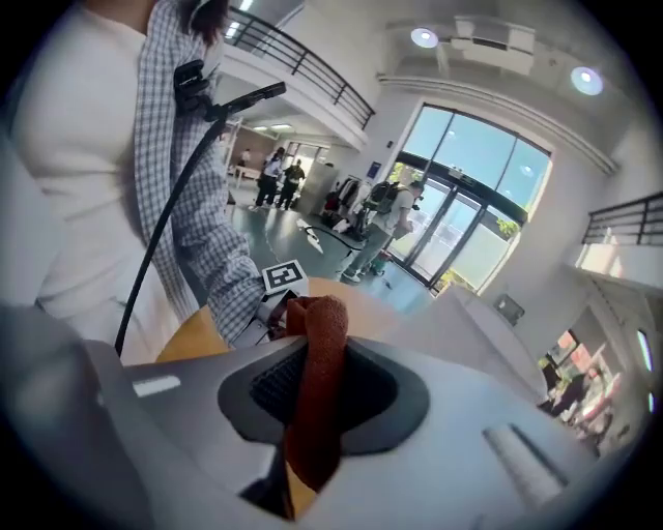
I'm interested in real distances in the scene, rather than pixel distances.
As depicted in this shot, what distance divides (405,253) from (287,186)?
12.293ft

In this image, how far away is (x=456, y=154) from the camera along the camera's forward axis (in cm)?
257.0

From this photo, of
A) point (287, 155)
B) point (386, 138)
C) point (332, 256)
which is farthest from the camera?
point (287, 155)

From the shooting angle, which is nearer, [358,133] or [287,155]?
[358,133]

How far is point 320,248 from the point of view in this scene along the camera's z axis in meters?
2.822

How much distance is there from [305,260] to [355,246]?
166.5 cm

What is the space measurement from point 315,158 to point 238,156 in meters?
3.098

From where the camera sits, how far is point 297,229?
3.233m

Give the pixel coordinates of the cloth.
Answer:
(317, 348)

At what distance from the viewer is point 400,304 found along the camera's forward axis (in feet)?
7.411

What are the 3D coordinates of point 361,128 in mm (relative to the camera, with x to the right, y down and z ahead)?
(877, -3785, 3622)

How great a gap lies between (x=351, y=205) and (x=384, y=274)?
194.5 cm

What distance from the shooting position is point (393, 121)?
3.141 meters

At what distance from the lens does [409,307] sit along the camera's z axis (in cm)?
229.5

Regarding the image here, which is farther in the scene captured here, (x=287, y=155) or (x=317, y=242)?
(x=287, y=155)

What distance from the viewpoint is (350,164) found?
4100 mm

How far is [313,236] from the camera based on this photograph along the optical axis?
3.181 meters

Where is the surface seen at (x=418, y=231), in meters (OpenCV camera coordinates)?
(2.109, -0.732, 3.441)
